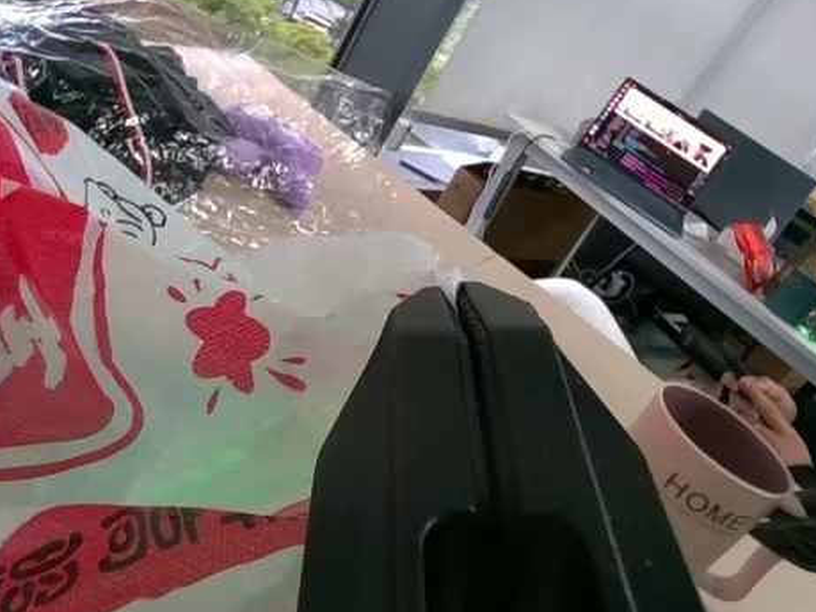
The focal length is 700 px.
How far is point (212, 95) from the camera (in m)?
0.537
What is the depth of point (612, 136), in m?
1.683
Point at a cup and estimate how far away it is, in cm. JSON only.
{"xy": [720, 477], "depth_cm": 32.3}
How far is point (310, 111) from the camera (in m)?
0.606
